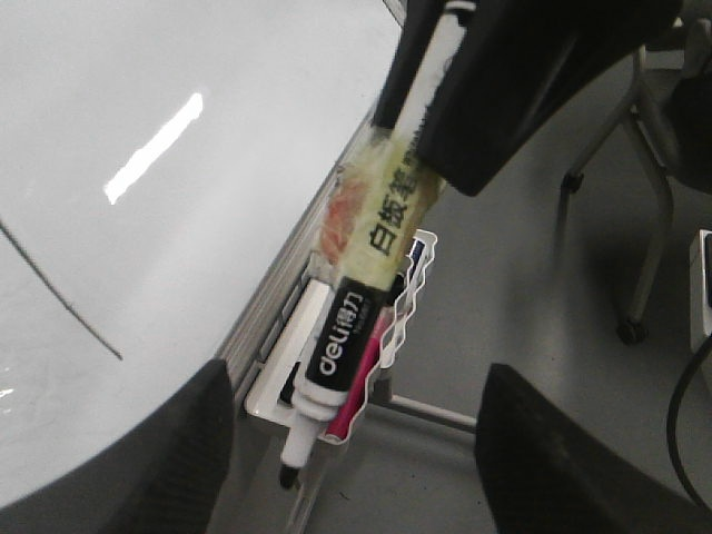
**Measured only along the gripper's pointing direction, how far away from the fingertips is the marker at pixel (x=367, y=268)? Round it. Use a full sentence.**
For the fingertips to be even with the marker at pixel (x=367, y=268), the arm must advance 0.04 m.

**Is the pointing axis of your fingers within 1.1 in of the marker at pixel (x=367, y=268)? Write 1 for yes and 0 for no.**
1

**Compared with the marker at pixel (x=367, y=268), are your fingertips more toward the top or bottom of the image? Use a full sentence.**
The fingertips are closer to the bottom edge than the marker at pixel (x=367, y=268).

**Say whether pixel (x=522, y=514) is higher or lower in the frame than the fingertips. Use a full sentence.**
Pixel (x=522, y=514) is lower in the frame.

